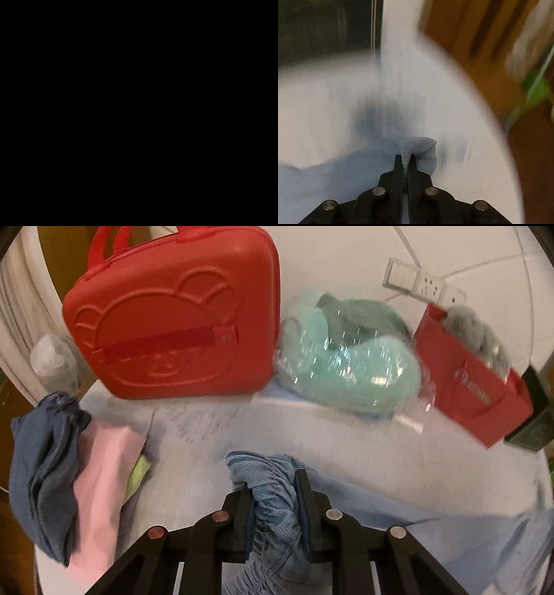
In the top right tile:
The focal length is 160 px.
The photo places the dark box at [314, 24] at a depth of 20.8 cm.
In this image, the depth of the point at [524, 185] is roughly 98.8 cm.
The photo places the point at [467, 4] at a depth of 46.4 cm.
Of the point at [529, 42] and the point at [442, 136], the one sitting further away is the point at [529, 42].
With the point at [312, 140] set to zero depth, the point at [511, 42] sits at 43.6 cm.
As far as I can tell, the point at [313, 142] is 21.7 cm from the camera.
